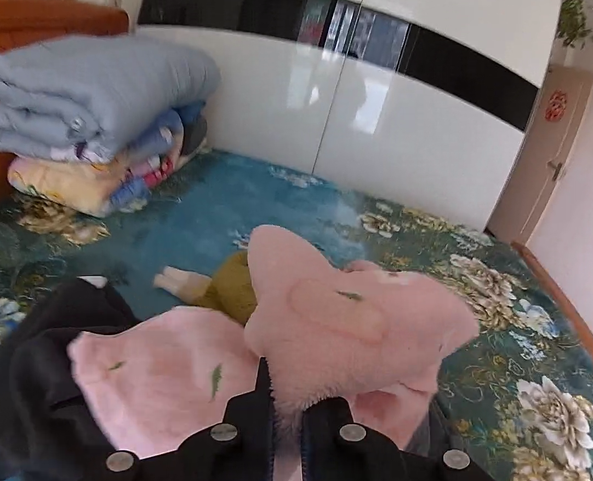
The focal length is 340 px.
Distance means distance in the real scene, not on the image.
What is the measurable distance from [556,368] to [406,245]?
589mm

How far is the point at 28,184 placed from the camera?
69.6cm

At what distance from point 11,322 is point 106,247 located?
0.296 meters

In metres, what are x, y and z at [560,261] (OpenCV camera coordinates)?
(1.873, 0.088, 1.848)

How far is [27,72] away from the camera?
47.9 centimetres

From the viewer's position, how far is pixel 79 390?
25.8 cm

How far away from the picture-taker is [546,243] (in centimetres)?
203.1

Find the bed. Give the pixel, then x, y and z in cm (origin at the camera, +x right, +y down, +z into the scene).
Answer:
(551,385), at (60.8, 31.7, 56.7)

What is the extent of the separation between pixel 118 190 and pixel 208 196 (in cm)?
29.0

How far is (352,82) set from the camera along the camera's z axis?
1.412 meters

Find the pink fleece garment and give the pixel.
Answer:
(332, 330)

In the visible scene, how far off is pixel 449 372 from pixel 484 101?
1395 millimetres

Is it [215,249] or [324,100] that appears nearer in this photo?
[215,249]

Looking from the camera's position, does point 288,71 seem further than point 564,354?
Yes

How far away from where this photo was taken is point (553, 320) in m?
0.847

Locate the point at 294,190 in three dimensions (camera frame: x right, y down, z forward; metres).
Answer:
(-0.008, -0.180, 1.206)

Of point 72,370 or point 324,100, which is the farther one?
point 324,100

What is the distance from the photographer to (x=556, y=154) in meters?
1.957

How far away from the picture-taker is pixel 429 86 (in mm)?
1379
